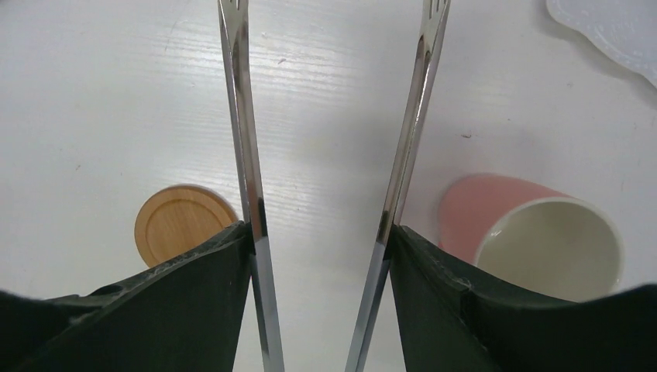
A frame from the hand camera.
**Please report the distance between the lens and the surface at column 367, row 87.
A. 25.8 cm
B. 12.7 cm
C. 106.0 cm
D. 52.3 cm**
A

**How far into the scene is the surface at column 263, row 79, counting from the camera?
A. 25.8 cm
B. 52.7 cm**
A

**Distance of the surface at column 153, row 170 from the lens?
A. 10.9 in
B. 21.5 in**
A

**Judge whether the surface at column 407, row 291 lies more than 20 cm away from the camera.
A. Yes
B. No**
B

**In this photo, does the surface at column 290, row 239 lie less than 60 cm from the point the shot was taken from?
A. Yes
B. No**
A

